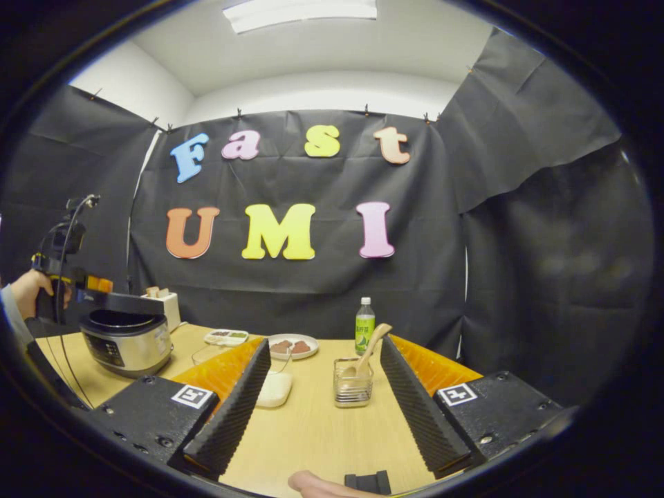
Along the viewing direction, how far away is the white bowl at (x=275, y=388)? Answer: From the lens, the white bowl at (x=275, y=388) is about 39 cm away.
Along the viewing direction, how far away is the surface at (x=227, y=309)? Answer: From the lens, the surface at (x=227, y=309) is about 96 cm away.
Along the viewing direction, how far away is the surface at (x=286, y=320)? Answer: From the lens, the surface at (x=286, y=320) is about 100 cm away.
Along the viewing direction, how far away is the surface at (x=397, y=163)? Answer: From the lens, the surface at (x=397, y=163) is about 110 cm away.
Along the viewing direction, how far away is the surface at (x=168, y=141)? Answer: From the lens, the surface at (x=168, y=141) is about 94 cm away.
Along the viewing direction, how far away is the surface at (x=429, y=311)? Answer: From the lens, the surface at (x=429, y=311) is about 96 cm away.
